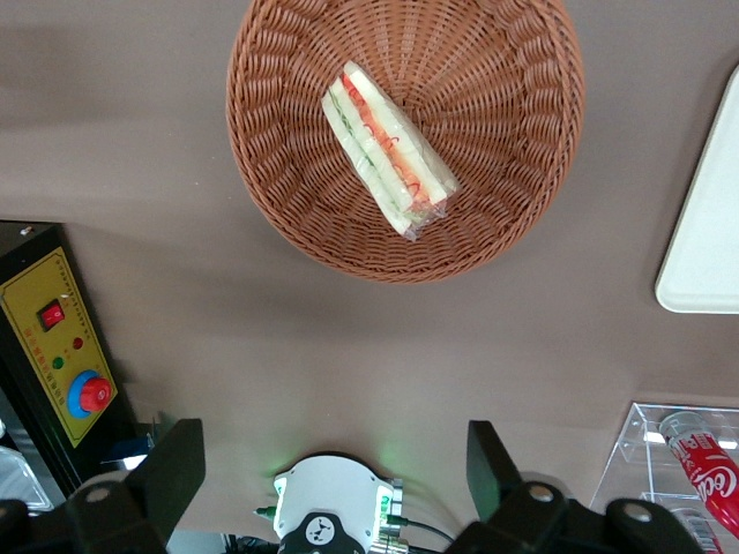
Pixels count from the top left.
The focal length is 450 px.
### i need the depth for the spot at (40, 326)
48 centimetres.

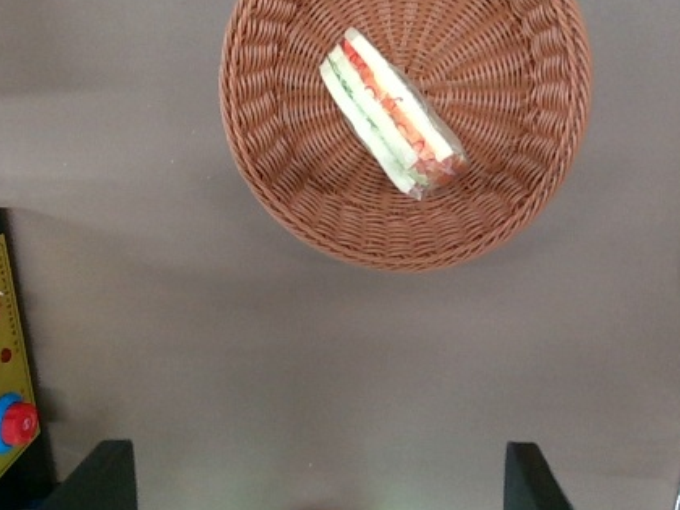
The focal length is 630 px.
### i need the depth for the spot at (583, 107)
48 centimetres.

